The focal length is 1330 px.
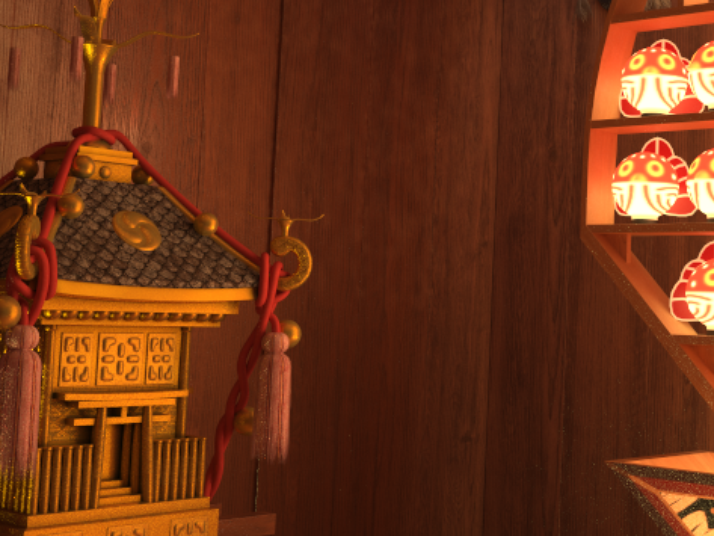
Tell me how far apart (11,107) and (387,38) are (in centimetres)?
108

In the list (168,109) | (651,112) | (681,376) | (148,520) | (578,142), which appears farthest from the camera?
(578,142)

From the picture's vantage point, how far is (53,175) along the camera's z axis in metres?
2.48

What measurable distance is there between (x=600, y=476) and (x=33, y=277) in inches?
71.4

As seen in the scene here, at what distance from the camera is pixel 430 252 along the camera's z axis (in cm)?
358

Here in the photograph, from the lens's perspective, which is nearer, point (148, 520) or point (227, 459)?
point (148, 520)

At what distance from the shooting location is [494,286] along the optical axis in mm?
3755

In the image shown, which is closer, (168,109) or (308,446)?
(168,109)

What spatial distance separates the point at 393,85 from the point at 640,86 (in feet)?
3.12

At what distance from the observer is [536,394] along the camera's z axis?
11.9 ft

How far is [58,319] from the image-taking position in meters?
2.27

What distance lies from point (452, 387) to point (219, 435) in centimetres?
121

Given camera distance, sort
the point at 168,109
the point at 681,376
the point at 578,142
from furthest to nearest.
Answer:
the point at 578,142
the point at 681,376
the point at 168,109

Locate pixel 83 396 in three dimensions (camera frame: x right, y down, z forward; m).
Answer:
(-0.45, 0.21, 2.31)

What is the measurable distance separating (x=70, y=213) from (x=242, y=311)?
916mm

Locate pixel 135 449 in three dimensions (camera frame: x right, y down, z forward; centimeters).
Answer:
(-38, 31, 241)

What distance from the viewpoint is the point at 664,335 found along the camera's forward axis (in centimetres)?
261

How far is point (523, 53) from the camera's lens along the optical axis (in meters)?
3.72

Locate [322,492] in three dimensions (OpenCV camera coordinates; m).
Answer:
(-0.08, 0.54, 3.33)

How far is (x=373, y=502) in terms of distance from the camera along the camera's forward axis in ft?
11.3

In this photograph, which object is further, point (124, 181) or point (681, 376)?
point (681, 376)

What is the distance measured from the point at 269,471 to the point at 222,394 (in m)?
0.23

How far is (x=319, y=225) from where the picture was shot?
3308mm
